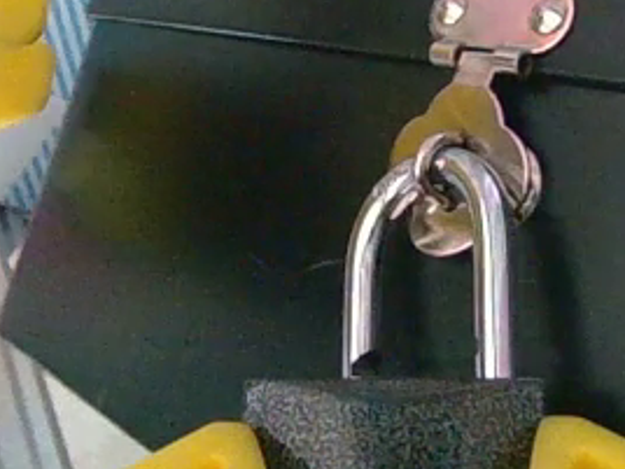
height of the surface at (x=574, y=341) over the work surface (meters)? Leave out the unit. 0.18
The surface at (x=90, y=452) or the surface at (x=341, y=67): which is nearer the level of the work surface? surface at (x=90, y=452)
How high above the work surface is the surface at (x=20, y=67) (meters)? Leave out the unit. 0.19
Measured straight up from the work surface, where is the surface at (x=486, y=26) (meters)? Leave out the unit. 0.18
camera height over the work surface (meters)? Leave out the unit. 0.27
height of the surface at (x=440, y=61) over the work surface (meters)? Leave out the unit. 0.18
